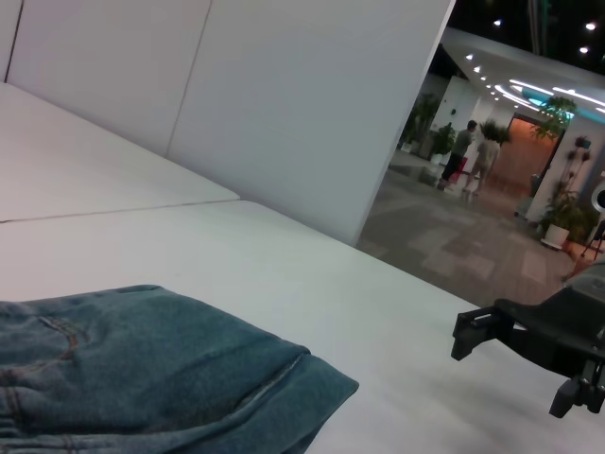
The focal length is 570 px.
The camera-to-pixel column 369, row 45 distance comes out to 0.90 m.
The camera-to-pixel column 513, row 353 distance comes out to 0.69 m.
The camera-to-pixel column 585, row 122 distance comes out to 5.26 m.
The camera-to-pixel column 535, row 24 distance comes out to 5.11 m.
